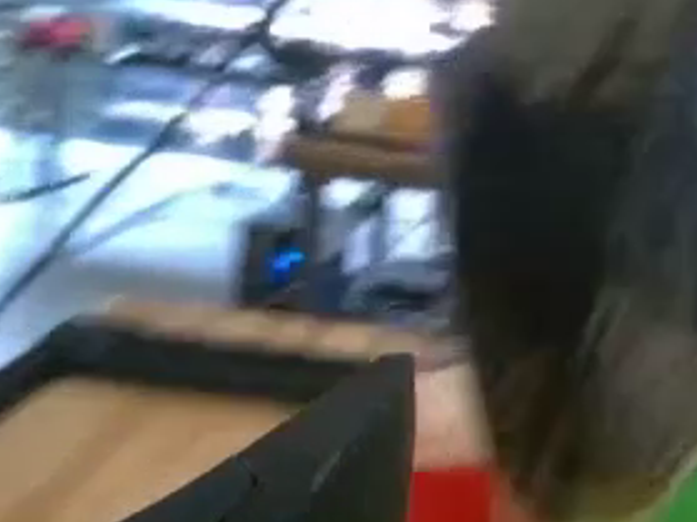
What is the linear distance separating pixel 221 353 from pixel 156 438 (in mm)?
127

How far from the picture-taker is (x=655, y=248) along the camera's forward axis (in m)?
0.10

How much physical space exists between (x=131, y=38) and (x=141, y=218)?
1029 millimetres

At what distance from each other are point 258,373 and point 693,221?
0.61m

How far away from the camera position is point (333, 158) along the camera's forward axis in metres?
2.10

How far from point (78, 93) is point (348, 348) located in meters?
4.29

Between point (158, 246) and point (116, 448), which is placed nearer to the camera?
point (116, 448)

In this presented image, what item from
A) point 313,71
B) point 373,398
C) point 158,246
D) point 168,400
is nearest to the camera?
point 373,398

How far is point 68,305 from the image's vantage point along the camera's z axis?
10.484 ft

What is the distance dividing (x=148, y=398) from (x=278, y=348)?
0.12 m

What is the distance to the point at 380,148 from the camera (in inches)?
82.67

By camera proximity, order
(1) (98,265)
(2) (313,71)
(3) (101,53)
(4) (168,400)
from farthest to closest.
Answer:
(3) (101,53), (2) (313,71), (1) (98,265), (4) (168,400)

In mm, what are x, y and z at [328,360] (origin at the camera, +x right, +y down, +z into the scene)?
(-14, 86, 721)

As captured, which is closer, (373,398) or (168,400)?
(373,398)

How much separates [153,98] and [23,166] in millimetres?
730

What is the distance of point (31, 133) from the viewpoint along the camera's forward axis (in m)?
4.79

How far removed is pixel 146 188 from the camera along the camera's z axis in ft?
14.91

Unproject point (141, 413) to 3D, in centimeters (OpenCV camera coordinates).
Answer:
(-15.1, 11.4, 65.2)

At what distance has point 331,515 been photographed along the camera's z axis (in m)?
0.07

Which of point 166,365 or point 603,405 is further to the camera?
point 166,365

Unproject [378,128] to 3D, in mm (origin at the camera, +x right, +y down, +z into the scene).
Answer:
(86, -353, 2184)

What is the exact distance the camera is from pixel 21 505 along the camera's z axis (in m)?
0.53

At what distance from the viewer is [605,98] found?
95 millimetres
